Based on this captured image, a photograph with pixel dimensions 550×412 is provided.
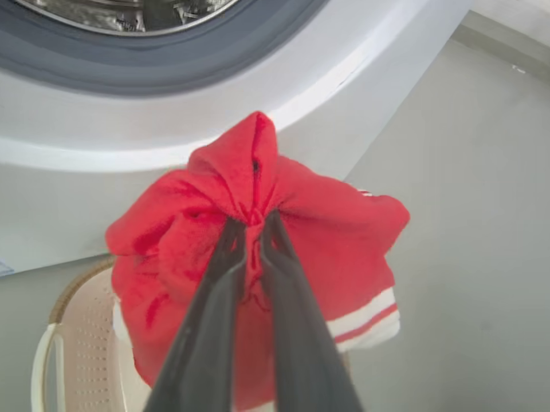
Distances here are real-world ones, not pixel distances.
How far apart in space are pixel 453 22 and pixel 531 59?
1350 millimetres

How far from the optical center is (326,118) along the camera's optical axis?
330 millimetres

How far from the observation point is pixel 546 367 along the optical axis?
525mm

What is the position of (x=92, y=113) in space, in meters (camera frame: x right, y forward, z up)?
(-0.164, 0.240, 0.084)

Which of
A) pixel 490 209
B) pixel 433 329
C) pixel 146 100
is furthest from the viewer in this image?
pixel 490 209

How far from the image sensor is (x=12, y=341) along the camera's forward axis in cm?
37.1

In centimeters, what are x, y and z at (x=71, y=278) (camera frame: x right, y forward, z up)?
(-32.2, 42.6, -11.5)

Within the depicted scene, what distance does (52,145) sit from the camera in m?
0.248

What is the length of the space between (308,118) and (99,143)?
220 mm

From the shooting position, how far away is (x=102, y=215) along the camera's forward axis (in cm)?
34.0

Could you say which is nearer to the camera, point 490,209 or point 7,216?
point 7,216

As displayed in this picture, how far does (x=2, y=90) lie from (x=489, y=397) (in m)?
0.759

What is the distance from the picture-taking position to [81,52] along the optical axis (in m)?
0.212

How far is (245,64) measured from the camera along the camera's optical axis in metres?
0.251

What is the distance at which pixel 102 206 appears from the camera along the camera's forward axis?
32.4cm

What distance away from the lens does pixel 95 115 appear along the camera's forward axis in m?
0.243

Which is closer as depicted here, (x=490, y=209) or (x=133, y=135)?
(x=133, y=135)

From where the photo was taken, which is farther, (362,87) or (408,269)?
(408,269)

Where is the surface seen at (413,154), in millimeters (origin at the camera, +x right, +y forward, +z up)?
(376, 777, 141)

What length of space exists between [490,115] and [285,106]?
3.258ft

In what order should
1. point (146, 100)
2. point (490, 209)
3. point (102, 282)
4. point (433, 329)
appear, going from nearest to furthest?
point (146, 100) < point (102, 282) < point (433, 329) < point (490, 209)

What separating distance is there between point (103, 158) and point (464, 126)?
3.319ft

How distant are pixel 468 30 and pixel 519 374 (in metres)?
1.372
